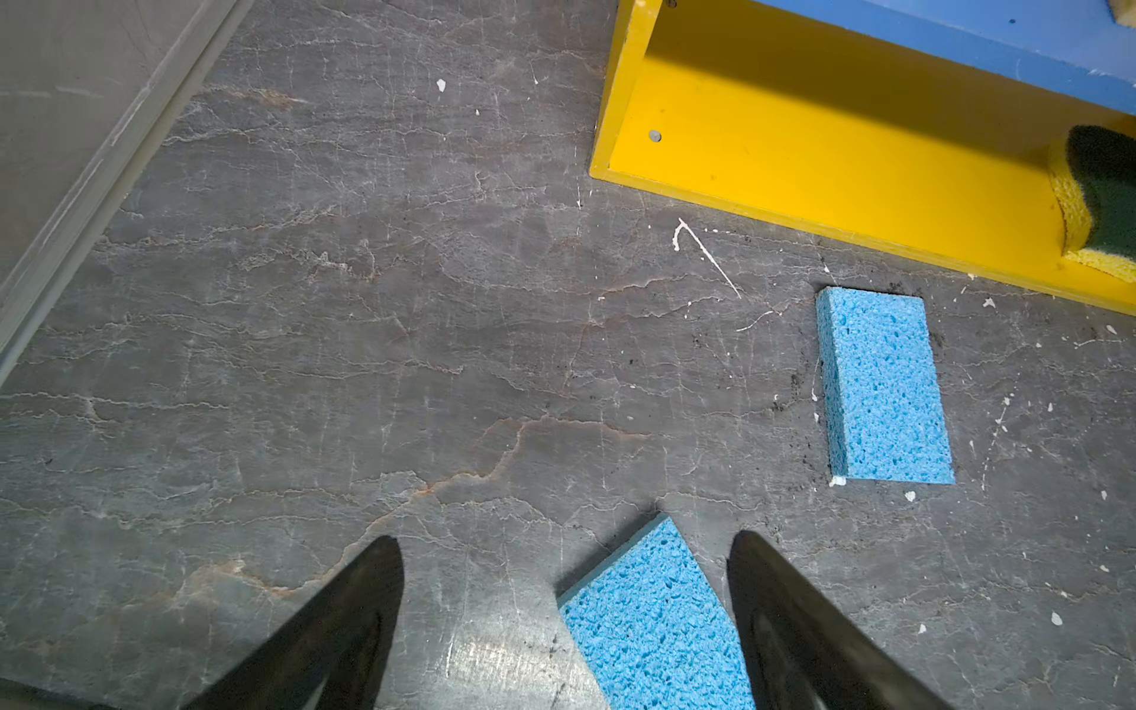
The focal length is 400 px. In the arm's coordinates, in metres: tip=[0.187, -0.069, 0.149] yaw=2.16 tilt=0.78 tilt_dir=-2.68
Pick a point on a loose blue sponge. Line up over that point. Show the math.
Loose blue sponge: at (651, 614)
Where the gripper would land: (531, 510)
Error right in the picture ≈ 0.065 m
Error up in the picture ≈ -0.050 m
Picture right, in the arm's axes = (cos(yaw), sin(yaw)) = (cos(2.16), sin(2.16)) = (-0.556, 0.831)
Picture up, in the arm's axes = (-sin(yaw), cos(yaw)) = (-0.831, -0.556)
Move = error right * picture right + error up * picture up = 0.065 * (-0.556, 0.831) + (-0.050) * (-0.831, -0.556) = (0.005, 0.082) m
New position = tip + move = (0.187, -0.069) + (0.005, 0.082) = (0.192, 0.013) m
Length of the move = sqrt(0.005^2 + 0.082^2) = 0.082 m
Lined up before moving (within 0.02 m)? 0.082 >= 0.02, so no
